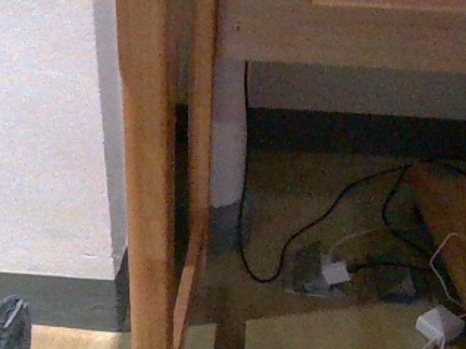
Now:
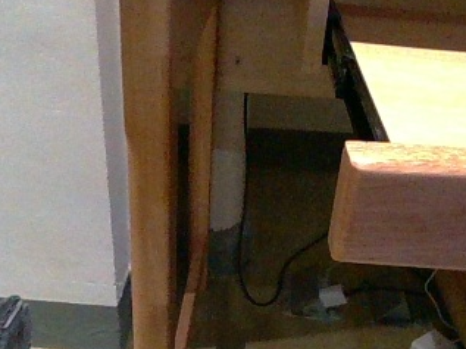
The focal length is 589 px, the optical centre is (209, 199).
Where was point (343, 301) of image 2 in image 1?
[346, 277]
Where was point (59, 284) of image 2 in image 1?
[55, 257]
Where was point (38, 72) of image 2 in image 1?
[32, 32]
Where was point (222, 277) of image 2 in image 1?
[223, 254]
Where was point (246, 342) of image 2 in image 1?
[247, 319]
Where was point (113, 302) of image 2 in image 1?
[111, 276]
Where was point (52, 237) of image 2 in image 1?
[47, 208]
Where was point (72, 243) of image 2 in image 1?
[68, 214]
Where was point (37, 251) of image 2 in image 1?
[32, 222]
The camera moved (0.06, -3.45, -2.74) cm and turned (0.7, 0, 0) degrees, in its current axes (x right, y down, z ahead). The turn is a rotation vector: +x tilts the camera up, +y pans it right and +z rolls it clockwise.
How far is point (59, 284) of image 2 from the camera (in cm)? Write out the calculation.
In image 1: (55, 257)
Lens distortion: small
Without the rotation = (55, 257) rotated by (-0.7, 0, 0) degrees = (55, 264)
Disparity in y = 264 - 284 = -20 px
Pixels from centre = 264 - 199 = 65 px
Depth = (focal length * move down - pixels from centre * move ahead) / disparity = (589 * (-3.45) - 65 * (-2.74)) / (-20) = (-2032.05 - (-178.1)) / (-20) = -1853.95 / (-20) = 92.7 cm
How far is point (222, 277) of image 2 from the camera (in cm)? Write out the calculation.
In image 1: (223, 254)
Lens distortion: small
Without the rotation = (223, 254) rotated by (-0.7, 0, 0) degrees = (223, 261)
Disparity in y = 261 - 277 = -16 px
Pixels from centre = 261 - 199 = 62 px
Depth = (focal length * move down - pixels from centre * move ahead) / disparity = (589 * (-3.45) - 62 * (-2.74)) / (-16) = (-2032.05 - (-169.88)) / (-16) = -1862.17 / (-16) = 116.4 cm
